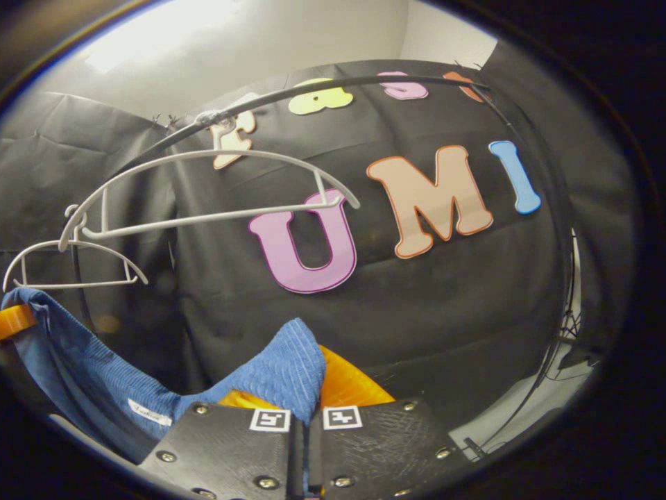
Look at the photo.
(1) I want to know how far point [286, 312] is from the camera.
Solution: Approximately 58.5 cm.
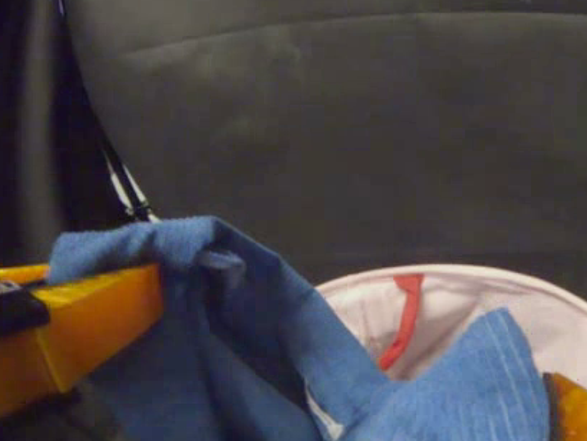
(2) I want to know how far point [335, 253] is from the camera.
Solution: Approximately 62.0 cm.
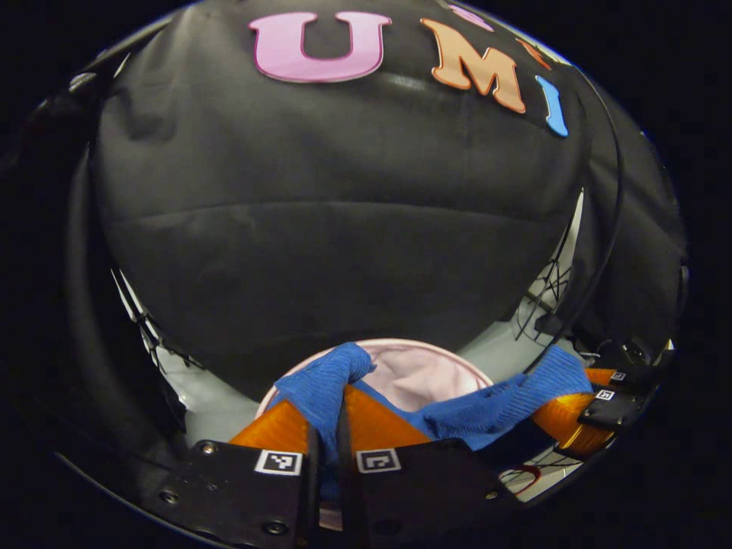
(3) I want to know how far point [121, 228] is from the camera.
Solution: Approximately 28.2 cm.
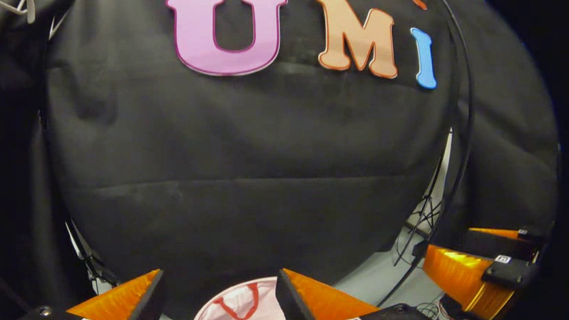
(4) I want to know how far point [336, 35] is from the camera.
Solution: Approximately 52.5 cm.
